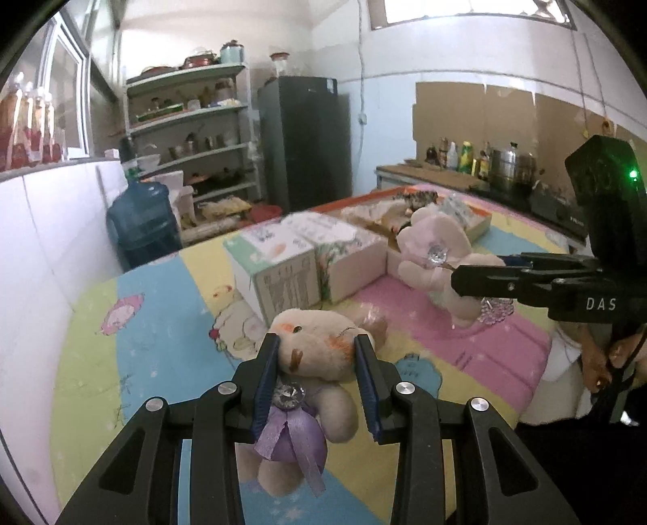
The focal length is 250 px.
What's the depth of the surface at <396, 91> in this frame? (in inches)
approximately 57.8 in
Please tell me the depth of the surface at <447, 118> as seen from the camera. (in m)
approximately 1.250 m
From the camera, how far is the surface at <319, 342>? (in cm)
approximately 11.1 cm
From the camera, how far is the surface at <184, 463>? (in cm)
approximately 11.9 cm
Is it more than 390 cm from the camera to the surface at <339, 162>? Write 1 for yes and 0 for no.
0
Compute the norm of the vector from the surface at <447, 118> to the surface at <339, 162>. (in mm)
approximately 1097 mm
